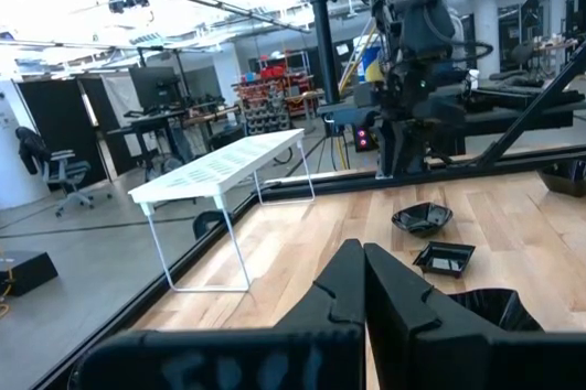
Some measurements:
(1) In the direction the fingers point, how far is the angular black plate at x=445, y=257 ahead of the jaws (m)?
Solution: Estimated 0.282 meters.
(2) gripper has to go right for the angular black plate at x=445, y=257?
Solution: yep
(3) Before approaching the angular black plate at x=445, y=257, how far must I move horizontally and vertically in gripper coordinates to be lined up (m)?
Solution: Shift 0.122 meters to the right and 0.162 meters down.
